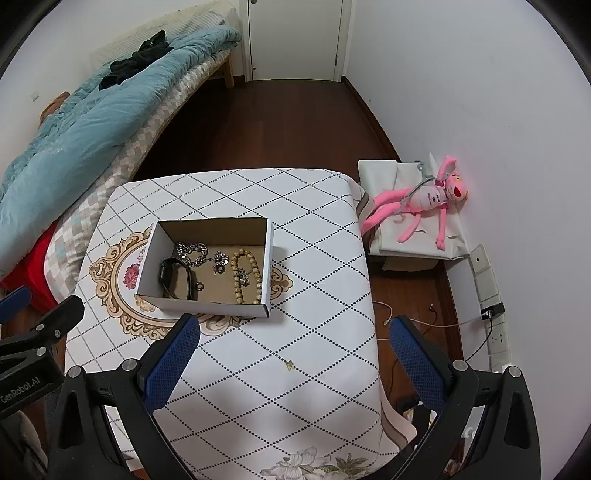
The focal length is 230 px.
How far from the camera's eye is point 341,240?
0.367 meters

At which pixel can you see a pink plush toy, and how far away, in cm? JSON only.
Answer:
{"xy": [425, 201], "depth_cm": 66.6}

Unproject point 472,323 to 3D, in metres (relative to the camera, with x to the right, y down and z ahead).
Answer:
(0.594, 0.242, 0.560)

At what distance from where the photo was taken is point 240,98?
4.910 feet

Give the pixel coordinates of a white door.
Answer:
(295, 37)

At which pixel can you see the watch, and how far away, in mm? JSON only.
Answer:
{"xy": [176, 277], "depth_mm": 326}

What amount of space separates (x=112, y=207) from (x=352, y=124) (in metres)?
1.442

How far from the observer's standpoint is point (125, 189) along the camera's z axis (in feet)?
1.384

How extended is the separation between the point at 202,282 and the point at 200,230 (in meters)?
0.078

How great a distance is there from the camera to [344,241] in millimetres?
366

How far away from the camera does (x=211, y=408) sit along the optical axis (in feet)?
0.781

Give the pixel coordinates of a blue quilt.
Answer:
(92, 122)

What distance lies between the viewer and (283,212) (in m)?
0.393

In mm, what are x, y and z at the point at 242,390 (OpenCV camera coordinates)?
(-68, 184, 255)

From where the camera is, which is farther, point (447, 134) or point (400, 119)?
point (400, 119)

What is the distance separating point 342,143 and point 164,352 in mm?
1349

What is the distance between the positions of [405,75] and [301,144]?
706 mm

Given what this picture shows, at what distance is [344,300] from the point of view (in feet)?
1.048

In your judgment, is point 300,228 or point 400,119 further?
point 400,119

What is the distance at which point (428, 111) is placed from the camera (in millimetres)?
692

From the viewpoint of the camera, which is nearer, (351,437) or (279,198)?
(351,437)
